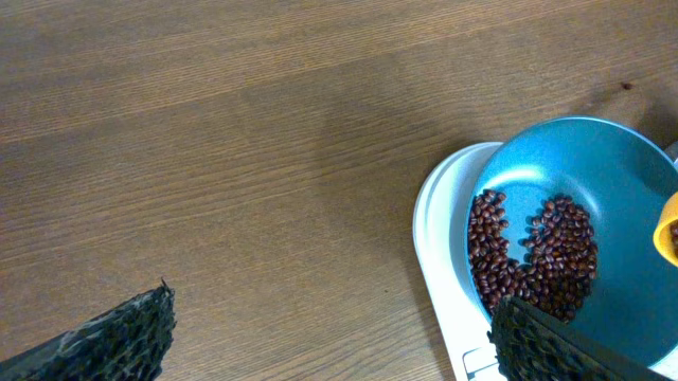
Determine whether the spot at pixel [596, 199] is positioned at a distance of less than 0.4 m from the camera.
yes

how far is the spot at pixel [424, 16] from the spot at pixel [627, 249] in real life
0.270 m

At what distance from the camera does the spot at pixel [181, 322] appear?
0.283 m

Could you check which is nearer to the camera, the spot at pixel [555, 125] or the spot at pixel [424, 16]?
the spot at pixel [555, 125]

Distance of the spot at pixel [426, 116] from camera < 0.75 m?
yes

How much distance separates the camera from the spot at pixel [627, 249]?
0.262 m

